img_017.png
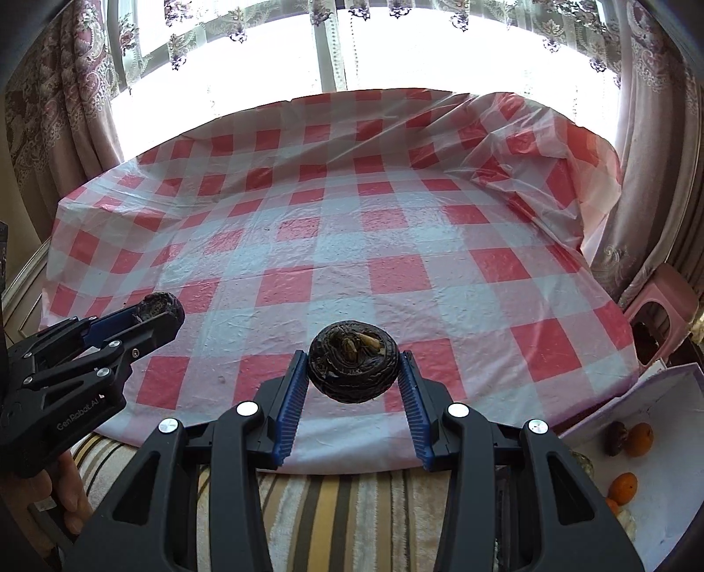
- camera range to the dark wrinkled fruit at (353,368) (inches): 4.2
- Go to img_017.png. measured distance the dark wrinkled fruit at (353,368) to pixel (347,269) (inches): 7.1
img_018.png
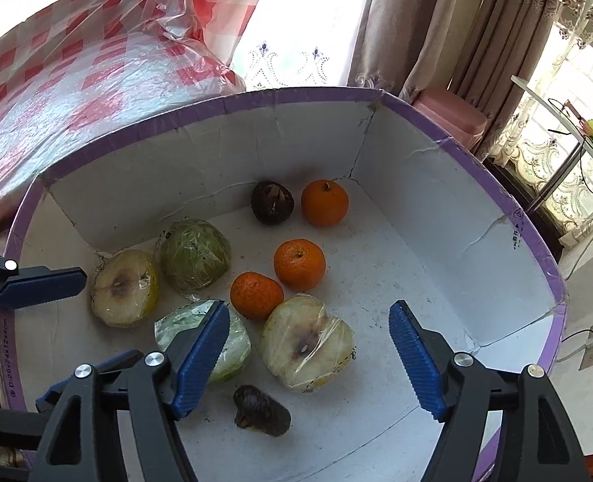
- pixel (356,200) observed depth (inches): 11.2
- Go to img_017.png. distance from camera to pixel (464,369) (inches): 7.2
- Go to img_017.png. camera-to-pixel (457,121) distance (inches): 16.3
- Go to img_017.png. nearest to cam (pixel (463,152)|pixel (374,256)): pixel (374,256)
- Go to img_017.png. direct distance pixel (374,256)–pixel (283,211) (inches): 7.6
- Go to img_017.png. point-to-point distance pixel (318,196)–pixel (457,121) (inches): 12.0
